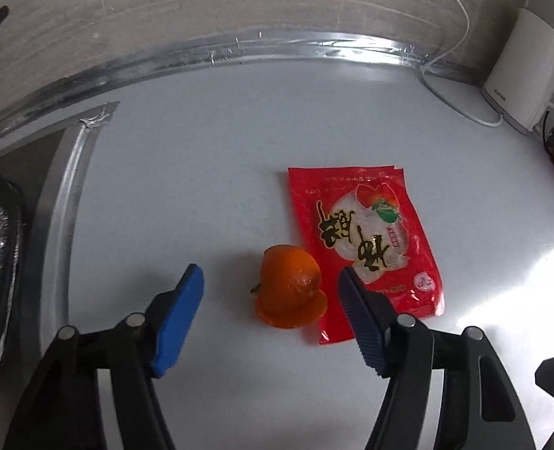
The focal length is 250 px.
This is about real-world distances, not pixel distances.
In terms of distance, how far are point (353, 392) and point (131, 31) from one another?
384mm

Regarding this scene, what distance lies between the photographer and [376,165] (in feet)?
0.624

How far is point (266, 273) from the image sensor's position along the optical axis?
11.6 cm

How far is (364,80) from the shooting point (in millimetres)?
267

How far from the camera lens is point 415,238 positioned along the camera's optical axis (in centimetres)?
15.0

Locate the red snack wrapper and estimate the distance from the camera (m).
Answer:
[360,242], 0.148 m

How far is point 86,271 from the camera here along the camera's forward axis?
12.6 centimetres

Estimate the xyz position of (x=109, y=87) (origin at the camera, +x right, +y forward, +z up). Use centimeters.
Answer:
(-20.5, 22.4, 16.5)

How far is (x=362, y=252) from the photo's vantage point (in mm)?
144

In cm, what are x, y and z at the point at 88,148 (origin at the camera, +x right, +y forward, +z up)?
(-17.4, 17.7, 6.8)

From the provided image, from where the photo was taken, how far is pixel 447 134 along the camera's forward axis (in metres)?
0.232

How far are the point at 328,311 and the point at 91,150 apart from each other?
0.756 feet

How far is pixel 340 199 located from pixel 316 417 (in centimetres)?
13.4

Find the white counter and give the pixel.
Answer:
(200,172)

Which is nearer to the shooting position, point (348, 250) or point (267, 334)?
point (267, 334)

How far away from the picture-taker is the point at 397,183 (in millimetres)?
175

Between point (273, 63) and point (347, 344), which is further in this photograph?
point (273, 63)

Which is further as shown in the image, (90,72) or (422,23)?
(422,23)

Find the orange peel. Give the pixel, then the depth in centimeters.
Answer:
[289, 292], 11.1 centimeters

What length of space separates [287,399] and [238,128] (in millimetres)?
196
